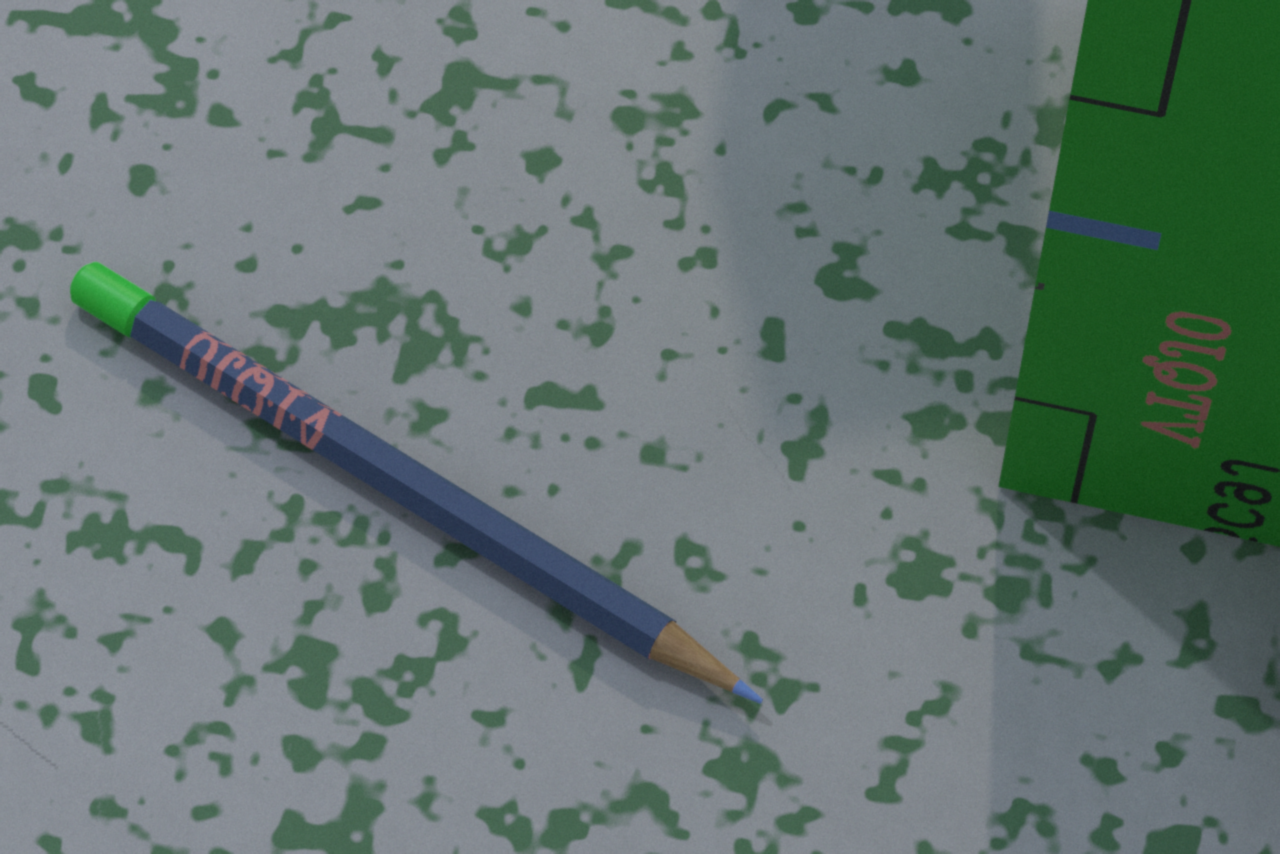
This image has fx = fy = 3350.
Seen from the camera, the spot at [1022, 255] lies at a depth of 55.7 cm.
Weighing the spot at [1177, 97] against the spot at [810, 765] for camera distance, the nearer is the spot at [1177, 97].
The pencil at [398, 476] and the spot at [1022, 255] are 11.2 cm apart.
Measured from the camera, the pencil at [398, 476] is 52.7 cm away.
Seen from the camera, the spot at [1170, 284] lies at a depth of 47.4 cm.
The camera sees the spot at [1153, 410] at a depth of 50.3 cm.
Looking through the camera, the spot at [1117, 357] is about 49.3 cm away.
The spot at [1117, 357] lies at a distance from the spot at [592, 327] of about 9.7 cm.
